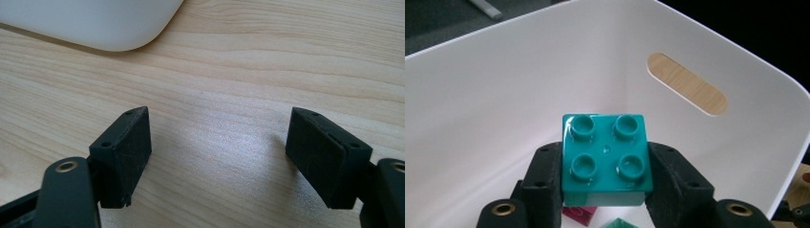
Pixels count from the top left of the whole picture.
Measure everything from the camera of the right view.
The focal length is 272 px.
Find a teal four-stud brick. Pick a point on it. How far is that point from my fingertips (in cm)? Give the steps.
Where the fingertips would meet: pixel (600, 168), depth: about 11.4 cm
Teal four-stud brick: pixel (605, 159), depth: about 9.9 cm
Ahead = object depth - fingertip depth = 9.9 - 11.4 = -1.5 cm
Right of the fingertips: about 0.0 cm
Down from the fingertips: about -0.4 cm
Straight-line distance = sqrt(ahead^2 + right^2 + down^2) = sqrt((-1.5)^2 + 0.0^2 + (-0.4)^2) = 1.6 cm
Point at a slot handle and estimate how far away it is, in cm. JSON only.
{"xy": [686, 83], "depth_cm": 40.9}
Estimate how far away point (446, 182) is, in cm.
22.7
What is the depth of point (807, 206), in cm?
24.7
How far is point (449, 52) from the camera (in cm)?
16.1
